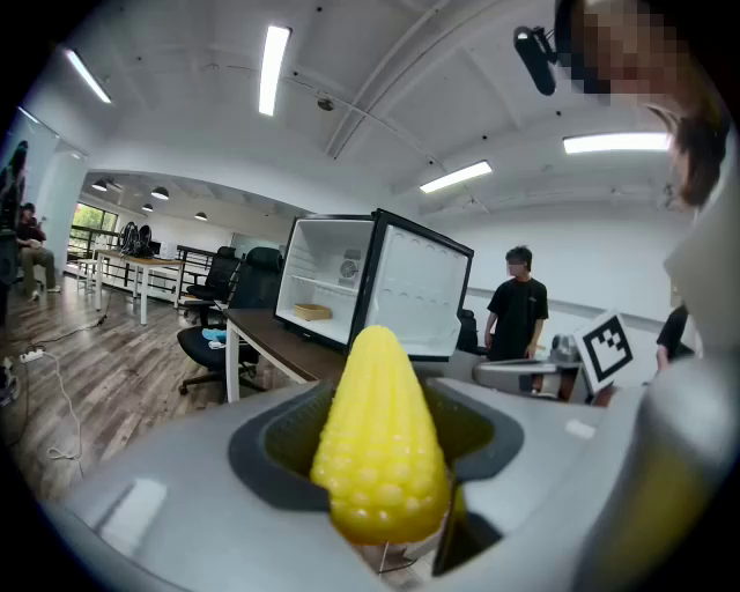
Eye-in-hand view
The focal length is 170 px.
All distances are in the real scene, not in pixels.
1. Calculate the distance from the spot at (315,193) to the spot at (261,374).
About 338 centimetres
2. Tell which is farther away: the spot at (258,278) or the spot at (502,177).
The spot at (502,177)
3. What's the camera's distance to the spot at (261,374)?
About 143 centimetres
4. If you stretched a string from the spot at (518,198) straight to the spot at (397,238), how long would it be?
About 389 centimetres
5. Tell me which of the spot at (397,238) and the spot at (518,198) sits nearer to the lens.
The spot at (397,238)
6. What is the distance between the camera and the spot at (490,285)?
About 316 centimetres
